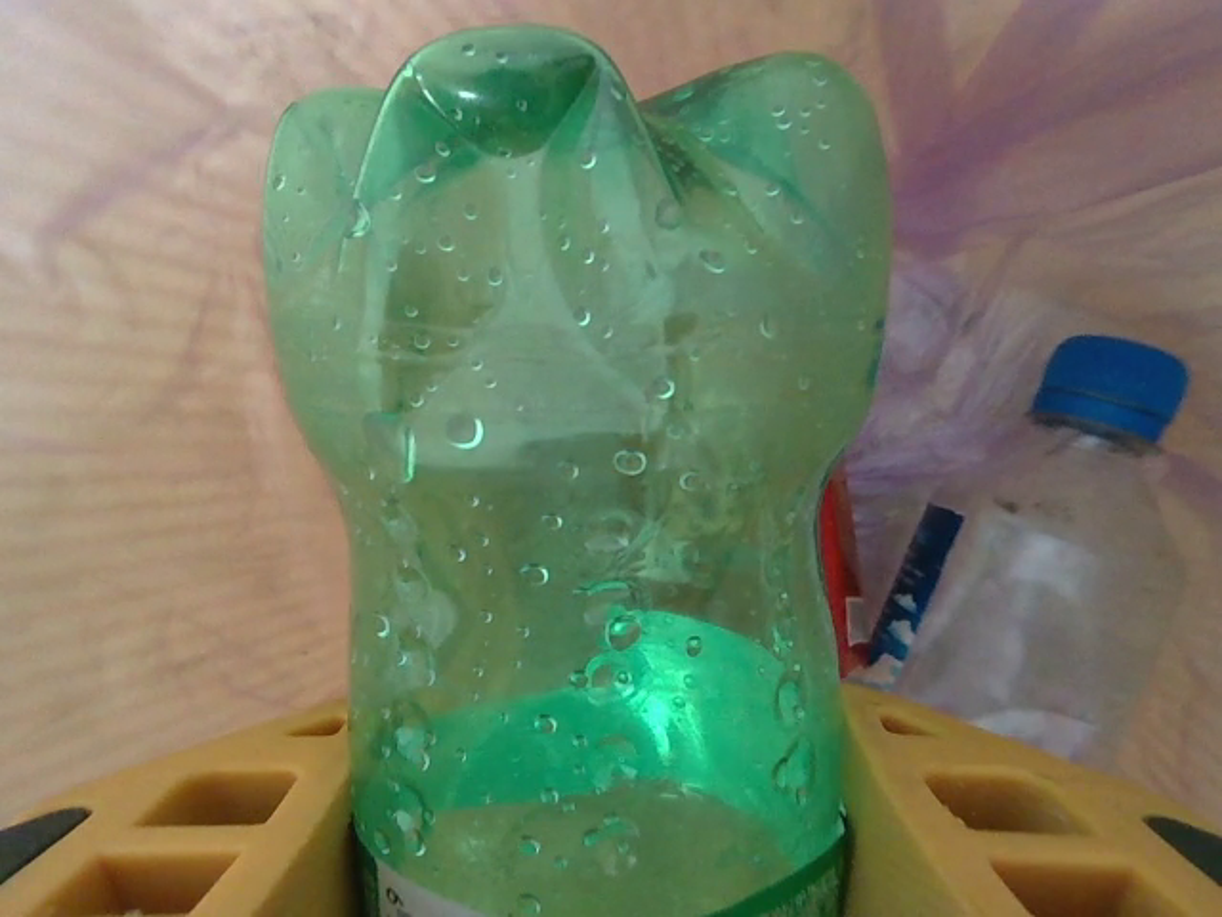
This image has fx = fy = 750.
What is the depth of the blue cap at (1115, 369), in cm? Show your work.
Actual span: about 2.4 cm
Edge pixels: (1102, 427), (1123, 338)
Apparent span = sqrt((1123 - 1102)^2 + (427 - 338)^2) = 91 px
Depth = focal length * actual span / apparent span = 750 * 2.4 / 91 = 19.8 cm
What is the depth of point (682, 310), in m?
0.069
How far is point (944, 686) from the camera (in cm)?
18.5
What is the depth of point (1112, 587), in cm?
17.9
